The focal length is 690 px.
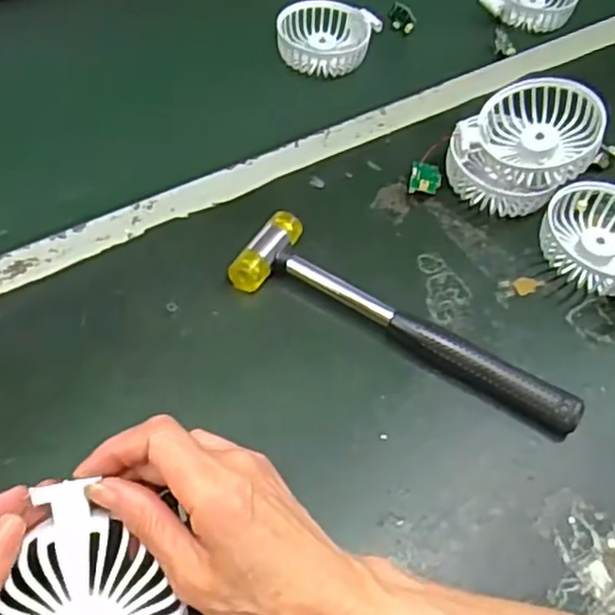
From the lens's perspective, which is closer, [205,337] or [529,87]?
[205,337]

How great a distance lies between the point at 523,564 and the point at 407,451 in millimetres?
89

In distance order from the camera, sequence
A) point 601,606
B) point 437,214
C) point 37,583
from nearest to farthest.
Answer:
point 37,583 → point 601,606 → point 437,214

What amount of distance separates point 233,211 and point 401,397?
0.187 meters

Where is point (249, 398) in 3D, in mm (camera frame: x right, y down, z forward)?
(-36, 56, 430)

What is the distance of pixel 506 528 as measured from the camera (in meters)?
0.401

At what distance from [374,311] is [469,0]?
1.493 ft

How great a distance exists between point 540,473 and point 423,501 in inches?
3.09

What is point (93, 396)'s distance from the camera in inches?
16.63

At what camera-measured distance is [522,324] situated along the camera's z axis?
483 millimetres

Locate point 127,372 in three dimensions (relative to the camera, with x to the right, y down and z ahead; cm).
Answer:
(-11.2, 4.0, 43.4)

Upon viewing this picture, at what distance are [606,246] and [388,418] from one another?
0.220 metres

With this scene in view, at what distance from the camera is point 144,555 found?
308mm

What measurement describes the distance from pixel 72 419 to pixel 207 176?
22.1 centimetres

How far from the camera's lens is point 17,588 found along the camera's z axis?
0.967 ft

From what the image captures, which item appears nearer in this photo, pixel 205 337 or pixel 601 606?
pixel 601 606

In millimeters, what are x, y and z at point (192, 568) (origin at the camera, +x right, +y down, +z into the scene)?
(-49, 111, 299)

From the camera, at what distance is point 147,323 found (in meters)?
0.454

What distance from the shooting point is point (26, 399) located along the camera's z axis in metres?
0.417

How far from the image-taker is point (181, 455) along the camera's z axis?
299 mm

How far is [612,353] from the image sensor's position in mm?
475

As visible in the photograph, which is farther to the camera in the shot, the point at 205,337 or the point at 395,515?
the point at 205,337

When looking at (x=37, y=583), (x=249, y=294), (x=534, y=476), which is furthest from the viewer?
(x=249, y=294)
